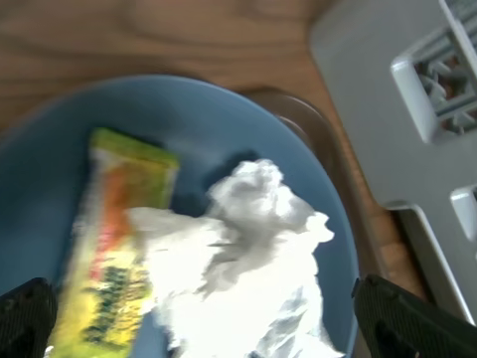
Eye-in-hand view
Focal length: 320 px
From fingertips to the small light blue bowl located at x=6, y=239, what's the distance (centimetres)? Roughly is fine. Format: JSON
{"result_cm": 12}

